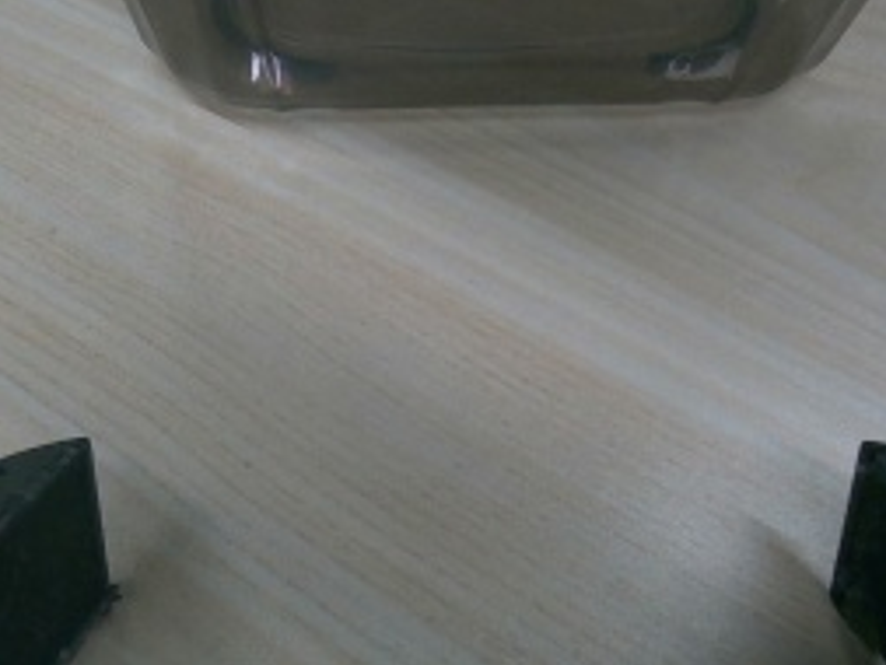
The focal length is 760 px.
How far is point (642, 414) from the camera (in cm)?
11.0
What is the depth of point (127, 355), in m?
0.11
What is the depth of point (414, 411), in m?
0.11
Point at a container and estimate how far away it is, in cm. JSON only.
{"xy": [260, 50], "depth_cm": 14.1}
